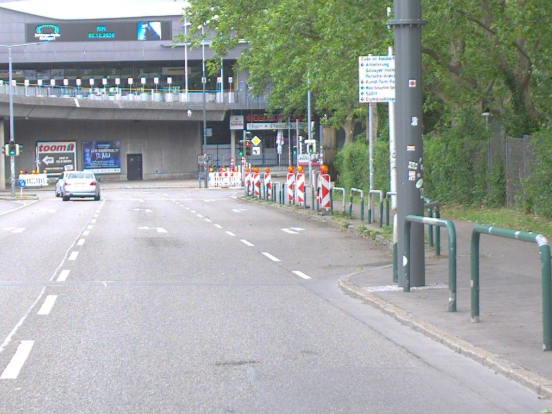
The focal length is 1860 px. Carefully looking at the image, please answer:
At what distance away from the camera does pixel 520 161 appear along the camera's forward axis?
5127 centimetres

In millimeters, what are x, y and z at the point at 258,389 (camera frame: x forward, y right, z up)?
(13120, -126, -1276)

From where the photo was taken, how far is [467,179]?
57.8m

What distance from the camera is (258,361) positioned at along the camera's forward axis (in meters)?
15.1

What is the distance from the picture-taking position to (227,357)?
15338 millimetres

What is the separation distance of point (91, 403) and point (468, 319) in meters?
6.82

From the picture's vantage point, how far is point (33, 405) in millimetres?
12168

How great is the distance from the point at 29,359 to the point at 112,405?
2.99m

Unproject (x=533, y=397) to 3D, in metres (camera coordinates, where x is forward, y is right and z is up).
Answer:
(12.67, 1.74, -1.29)

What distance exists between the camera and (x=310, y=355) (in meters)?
15.6

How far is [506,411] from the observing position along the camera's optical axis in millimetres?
12074

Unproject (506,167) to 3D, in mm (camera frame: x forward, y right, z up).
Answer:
(53062, 6547, 1112)

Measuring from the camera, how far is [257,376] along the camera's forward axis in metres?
13.9

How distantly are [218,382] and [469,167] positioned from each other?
44998mm

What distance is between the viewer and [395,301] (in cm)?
2076
